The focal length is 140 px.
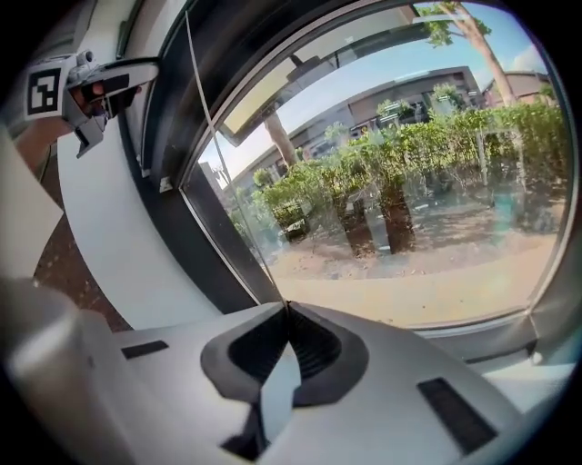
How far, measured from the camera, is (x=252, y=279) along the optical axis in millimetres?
530

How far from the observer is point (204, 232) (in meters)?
0.42

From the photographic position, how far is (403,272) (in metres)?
0.61

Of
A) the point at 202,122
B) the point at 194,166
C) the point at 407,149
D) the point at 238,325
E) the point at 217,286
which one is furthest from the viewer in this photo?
the point at 407,149

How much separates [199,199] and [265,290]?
443 mm

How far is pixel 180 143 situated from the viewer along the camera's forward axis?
204 millimetres

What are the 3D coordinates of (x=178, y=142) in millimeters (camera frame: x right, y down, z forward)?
(-220, -184, 198)

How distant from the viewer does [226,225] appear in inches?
19.25

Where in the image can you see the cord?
(212,126)

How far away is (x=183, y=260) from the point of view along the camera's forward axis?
370 millimetres

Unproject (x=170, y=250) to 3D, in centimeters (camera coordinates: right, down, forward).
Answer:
(-36.8, 4.8, 34.7)

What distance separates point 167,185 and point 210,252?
0.851 ft

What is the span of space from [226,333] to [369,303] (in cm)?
57.6

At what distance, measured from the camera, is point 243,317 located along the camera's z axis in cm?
7.6

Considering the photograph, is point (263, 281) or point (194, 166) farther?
point (263, 281)

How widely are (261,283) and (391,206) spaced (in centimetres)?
128.1

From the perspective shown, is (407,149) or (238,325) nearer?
(238,325)

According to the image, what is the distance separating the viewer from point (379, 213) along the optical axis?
1128 mm
